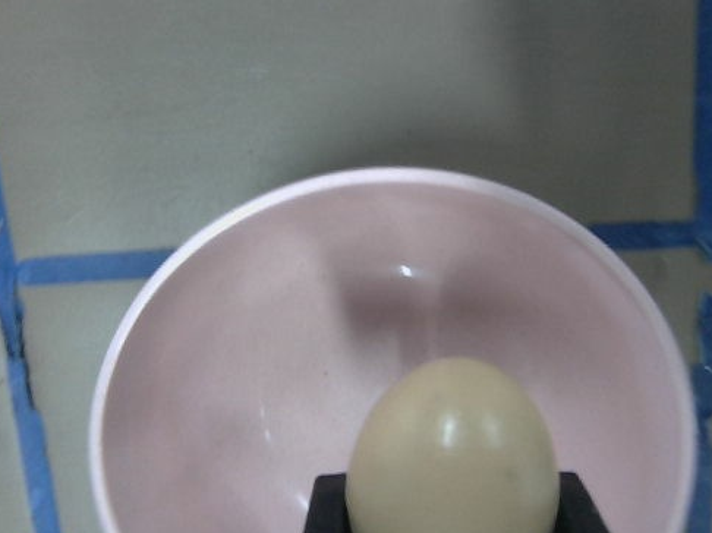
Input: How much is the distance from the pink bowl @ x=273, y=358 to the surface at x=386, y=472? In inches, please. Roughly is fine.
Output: 4 in
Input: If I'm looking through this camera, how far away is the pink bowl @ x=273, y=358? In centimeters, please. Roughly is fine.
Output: 22 cm
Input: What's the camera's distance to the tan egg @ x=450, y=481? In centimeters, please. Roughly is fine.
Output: 13 cm
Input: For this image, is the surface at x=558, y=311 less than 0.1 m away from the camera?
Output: no
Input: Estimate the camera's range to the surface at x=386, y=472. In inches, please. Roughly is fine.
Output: 5 in
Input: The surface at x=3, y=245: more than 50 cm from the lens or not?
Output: no
